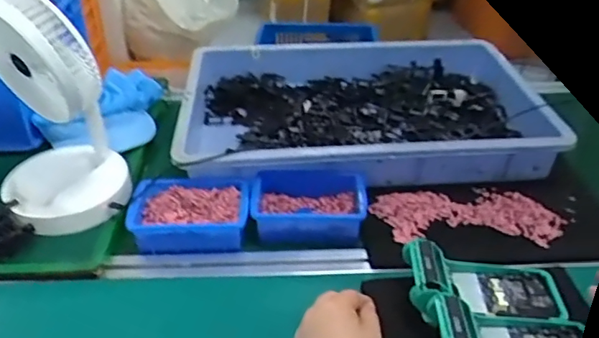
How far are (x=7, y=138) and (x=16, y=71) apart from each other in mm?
222

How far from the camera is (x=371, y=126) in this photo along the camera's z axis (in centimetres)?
82.4

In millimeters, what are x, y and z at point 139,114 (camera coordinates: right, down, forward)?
(-258, -87, 863)

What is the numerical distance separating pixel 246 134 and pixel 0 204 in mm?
349

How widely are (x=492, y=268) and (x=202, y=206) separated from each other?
14.25 inches

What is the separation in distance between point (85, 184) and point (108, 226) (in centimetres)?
7.3

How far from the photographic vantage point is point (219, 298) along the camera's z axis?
0.619m

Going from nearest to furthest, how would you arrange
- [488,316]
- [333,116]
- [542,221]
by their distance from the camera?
[488,316] → [542,221] → [333,116]

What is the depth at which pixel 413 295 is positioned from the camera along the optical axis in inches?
20.87

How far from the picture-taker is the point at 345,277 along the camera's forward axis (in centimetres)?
62.8

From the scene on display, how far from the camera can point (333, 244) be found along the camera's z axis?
671 millimetres

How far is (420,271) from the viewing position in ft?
1.798

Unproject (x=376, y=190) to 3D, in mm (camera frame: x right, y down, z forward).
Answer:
(106, 29, 738)

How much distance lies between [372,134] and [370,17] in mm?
1135

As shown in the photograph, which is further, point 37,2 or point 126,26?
point 126,26

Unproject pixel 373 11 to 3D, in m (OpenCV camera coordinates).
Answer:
(0.246, -0.522, 1.773)

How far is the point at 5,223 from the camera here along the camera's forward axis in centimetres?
65.7

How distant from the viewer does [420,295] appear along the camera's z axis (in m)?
0.527

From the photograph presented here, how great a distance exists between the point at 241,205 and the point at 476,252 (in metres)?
0.291

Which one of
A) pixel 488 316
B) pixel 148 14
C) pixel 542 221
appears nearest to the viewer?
pixel 488 316

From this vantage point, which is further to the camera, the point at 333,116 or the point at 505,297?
the point at 333,116

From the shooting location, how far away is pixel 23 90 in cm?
65.4

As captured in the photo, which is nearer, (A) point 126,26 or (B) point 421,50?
(B) point 421,50
